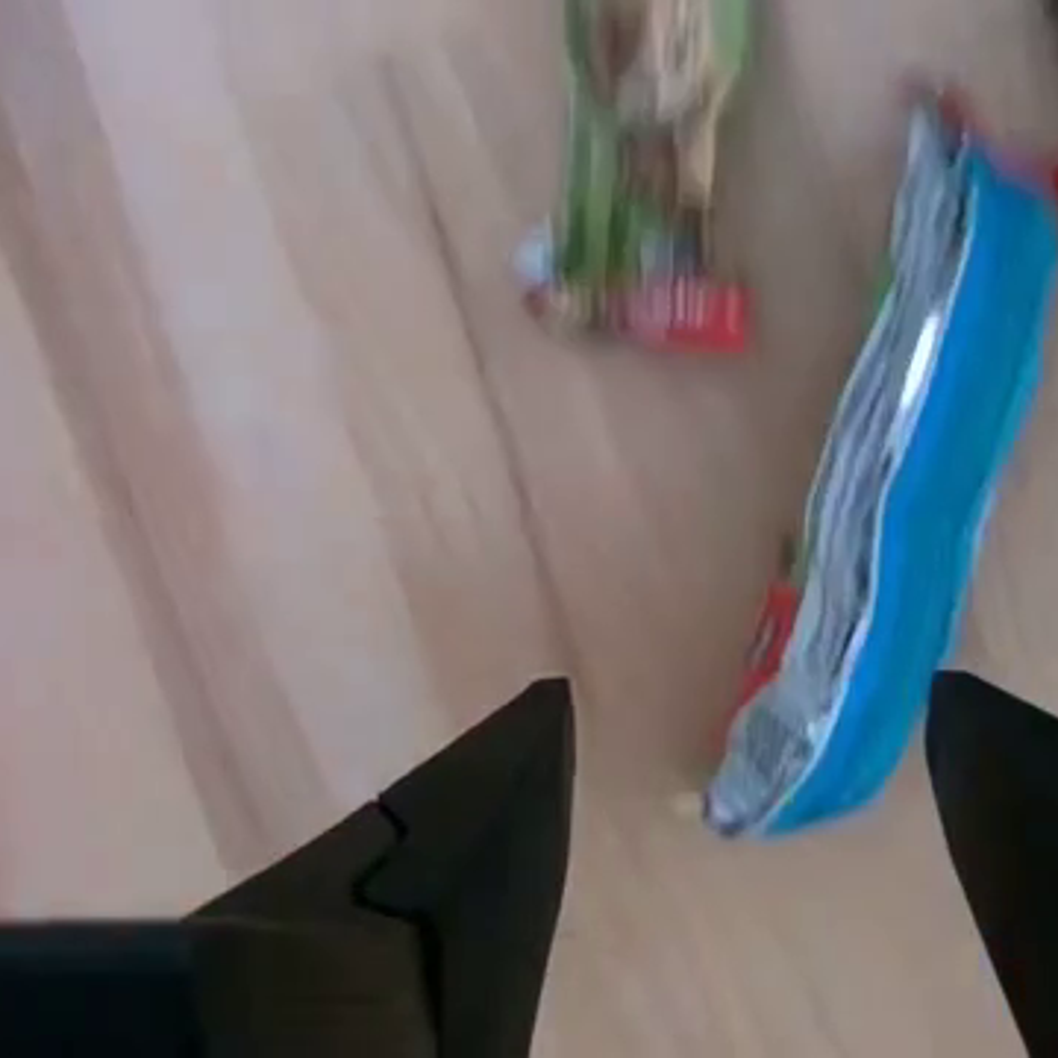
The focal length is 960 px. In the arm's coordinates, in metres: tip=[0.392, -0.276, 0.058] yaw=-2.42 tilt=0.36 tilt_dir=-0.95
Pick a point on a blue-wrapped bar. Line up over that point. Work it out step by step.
Blue-wrapped bar: at (891, 486)
Where the gripper would land: (710, 659)
Error right in the picture ~ 0.023 m
Error up in the picture ~ 0.026 m
Picture right, in the arm's axes = (cos(yaw), sin(yaw)) = (cos(-2.42), sin(-2.42)) = (-0.751, -0.661)
Picture up, in the arm's axes = (-sin(yaw), cos(yaw)) = (0.661, -0.751)
Move = error right * picture right + error up * picture up = 0.023 * (-0.751, -0.661) + 0.026 * (0.661, -0.751) = (0.000, -0.035) m
Target = tip + move = (0.392, -0.276) + (0.000, -0.035) = (0.392, -0.311) m
Length of the move = sqrt(0.000**2 + (-0.035)**2) = 0.035 m
Lined up to begin with (within 0.02 m)? 0.035 >= 0.02, so no
